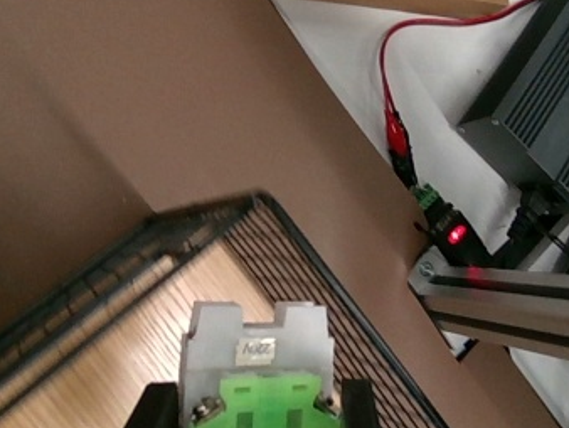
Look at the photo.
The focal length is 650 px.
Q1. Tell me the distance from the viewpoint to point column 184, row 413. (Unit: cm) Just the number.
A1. 15.1

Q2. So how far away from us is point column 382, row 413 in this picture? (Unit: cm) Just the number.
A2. 28.3

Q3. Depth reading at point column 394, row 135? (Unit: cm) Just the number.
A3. 51.7

